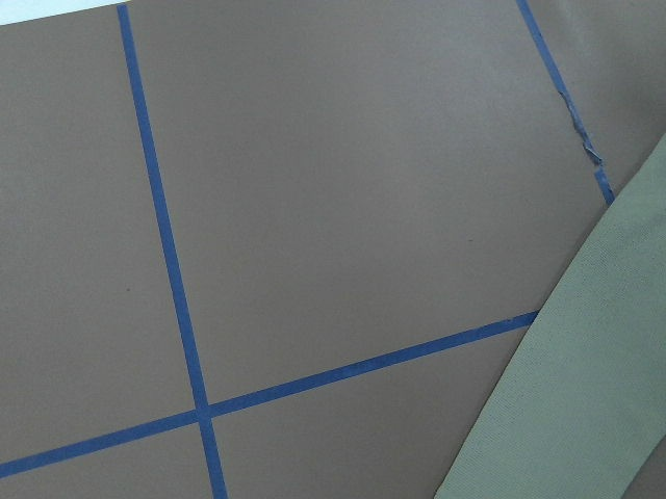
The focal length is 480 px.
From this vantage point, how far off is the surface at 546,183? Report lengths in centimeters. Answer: 45.2 centimeters.
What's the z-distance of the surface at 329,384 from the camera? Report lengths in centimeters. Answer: Somewhere near 39.3 centimeters.
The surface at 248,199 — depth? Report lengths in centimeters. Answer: Maybe 43.0 centimeters.
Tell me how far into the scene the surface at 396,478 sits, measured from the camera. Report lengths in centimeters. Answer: It's about 37.8 centimeters away.
